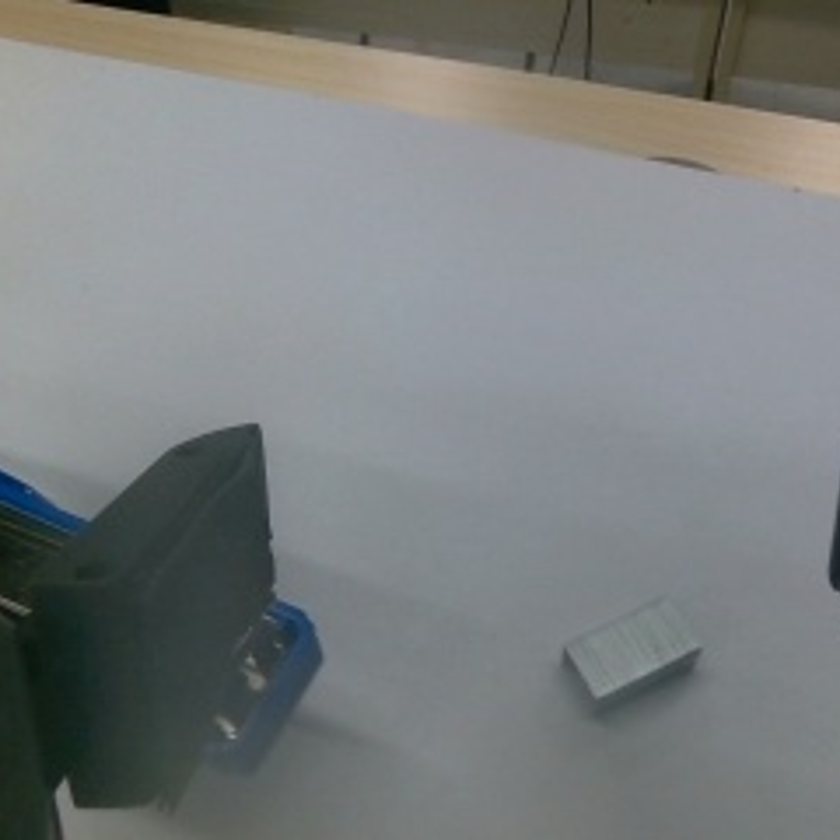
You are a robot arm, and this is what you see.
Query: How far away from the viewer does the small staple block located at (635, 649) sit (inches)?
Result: around 5.9in
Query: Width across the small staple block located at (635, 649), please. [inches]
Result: around 0.5in
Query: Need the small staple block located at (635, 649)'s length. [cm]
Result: around 2.4cm
